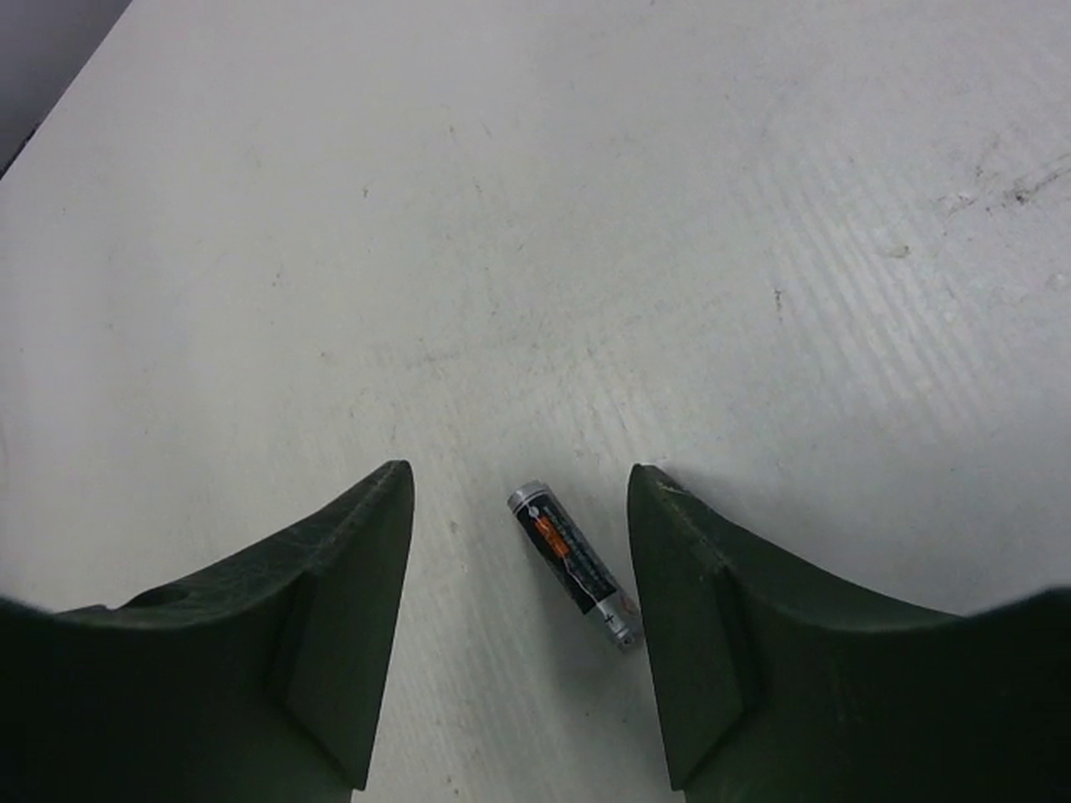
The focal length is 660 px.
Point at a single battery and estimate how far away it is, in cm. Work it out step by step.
Position in the image: (573, 562)
Endpoints: (521, 489), (634, 644)
Size in the image = √((634 - 521)² + (644 - 489)²) = 192 px
Physical size ≈ 4.5 cm
Distance = focal length · physical size / size in the image = 660 · 4.5 / 192 = 15.5 cm
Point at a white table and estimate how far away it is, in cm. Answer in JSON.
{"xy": [551, 218], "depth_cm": 17.0}
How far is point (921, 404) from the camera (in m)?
0.124
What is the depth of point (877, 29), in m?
0.134
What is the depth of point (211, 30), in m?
0.263
